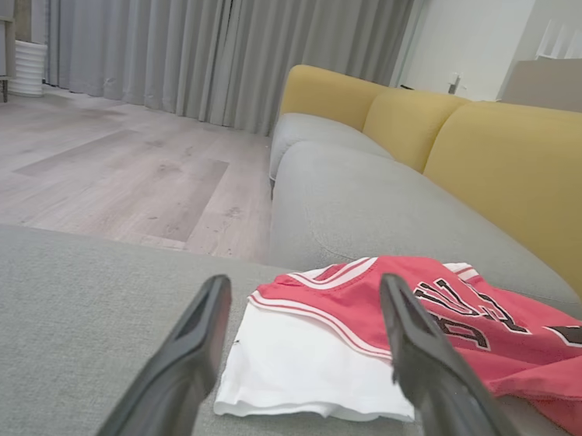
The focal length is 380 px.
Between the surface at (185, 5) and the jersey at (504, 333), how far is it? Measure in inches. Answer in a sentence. In the real scene, the jersey at (504, 333) and the surface at (185, 5) are separated by 148.0 inches, point to point.
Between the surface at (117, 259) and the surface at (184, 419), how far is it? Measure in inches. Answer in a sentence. In the real scene, the surface at (184, 419) and the surface at (117, 259) are separated by 13.1 inches, point to point.
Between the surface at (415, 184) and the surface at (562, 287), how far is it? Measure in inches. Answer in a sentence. In the real scene, the surface at (562, 287) and the surface at (415, 184) are separated by 21.3 inches, point to point.
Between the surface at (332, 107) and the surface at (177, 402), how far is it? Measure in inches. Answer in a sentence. In the real scene, the surface at (177, 402) and the surface at (332, 107) are separated by 112.9 inches, point to point.
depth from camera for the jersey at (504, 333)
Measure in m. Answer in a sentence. In camera coordinates, the jersey at (504, 333) has a depth of 0.278 metres.
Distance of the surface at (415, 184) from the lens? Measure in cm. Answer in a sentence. In camera coordinates, the surface at (415, 184) has a depth of 115.8 centimetres.
